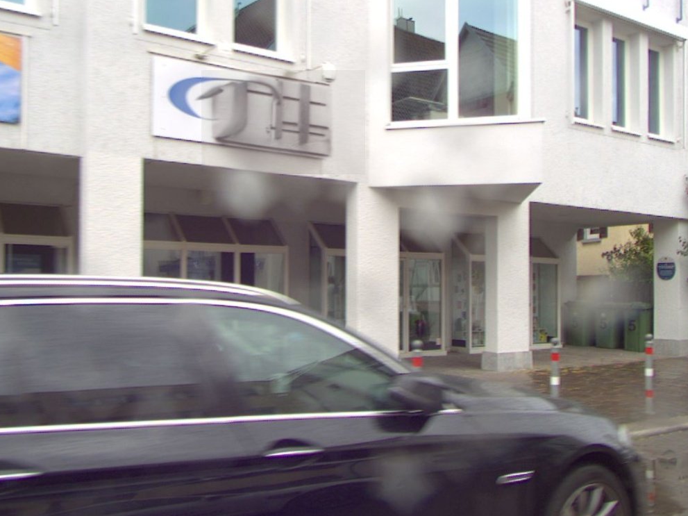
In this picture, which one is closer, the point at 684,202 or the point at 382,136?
the point at 382,136

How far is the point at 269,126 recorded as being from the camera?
9.27 metres

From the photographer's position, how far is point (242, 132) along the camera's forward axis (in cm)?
901

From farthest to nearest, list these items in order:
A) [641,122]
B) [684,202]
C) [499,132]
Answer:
1. [684,202]
2. [641,122]
3. [499,132]

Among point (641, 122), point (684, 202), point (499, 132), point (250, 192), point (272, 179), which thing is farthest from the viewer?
point (684, 202)

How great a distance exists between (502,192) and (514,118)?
2.12m

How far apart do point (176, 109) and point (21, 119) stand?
1.85m

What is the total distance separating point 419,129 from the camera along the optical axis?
1027cm

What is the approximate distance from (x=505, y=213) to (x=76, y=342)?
32.2 ft

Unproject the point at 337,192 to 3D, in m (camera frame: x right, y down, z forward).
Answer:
(-0.16, -1.13, 12.42)

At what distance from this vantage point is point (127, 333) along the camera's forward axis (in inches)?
92.2

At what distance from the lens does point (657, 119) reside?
51.3 feet

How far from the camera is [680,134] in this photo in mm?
15723

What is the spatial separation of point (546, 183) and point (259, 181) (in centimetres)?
536

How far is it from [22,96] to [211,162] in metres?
2.51

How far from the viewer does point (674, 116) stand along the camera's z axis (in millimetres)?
15682

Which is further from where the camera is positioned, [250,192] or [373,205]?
[250,192]

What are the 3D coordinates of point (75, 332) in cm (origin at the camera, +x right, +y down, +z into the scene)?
(-132, 35, 322)

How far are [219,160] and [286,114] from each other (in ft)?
4.13

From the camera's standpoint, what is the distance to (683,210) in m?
15.9

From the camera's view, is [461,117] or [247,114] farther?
[461,117]

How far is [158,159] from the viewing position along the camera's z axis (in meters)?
8.88

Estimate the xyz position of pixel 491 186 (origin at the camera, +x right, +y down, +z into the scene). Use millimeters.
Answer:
(2312, -1093, 11272)
